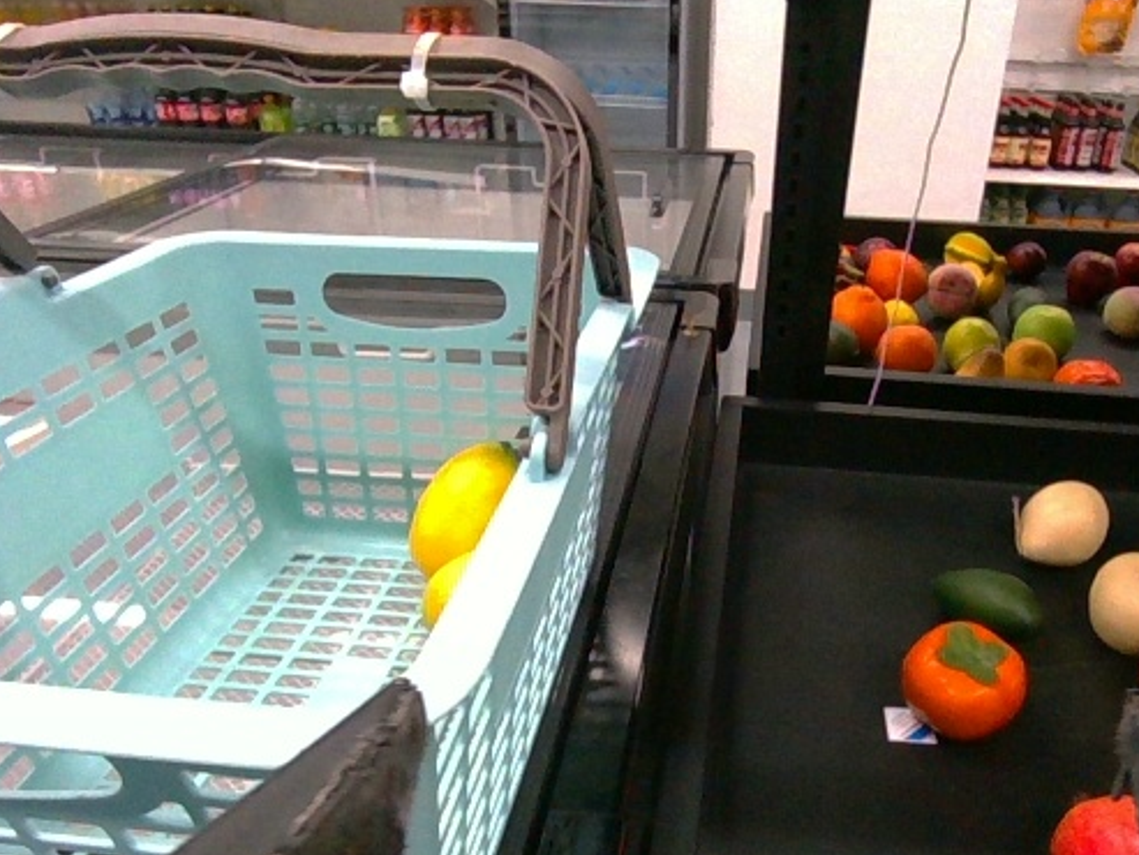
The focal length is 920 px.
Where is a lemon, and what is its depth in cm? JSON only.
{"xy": [463, 502], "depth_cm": 49.7}
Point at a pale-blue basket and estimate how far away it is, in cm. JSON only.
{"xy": [183, 421], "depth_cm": 49.5}
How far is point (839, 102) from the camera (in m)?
0.85
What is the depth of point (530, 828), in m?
0.40
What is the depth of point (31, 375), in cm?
40.0
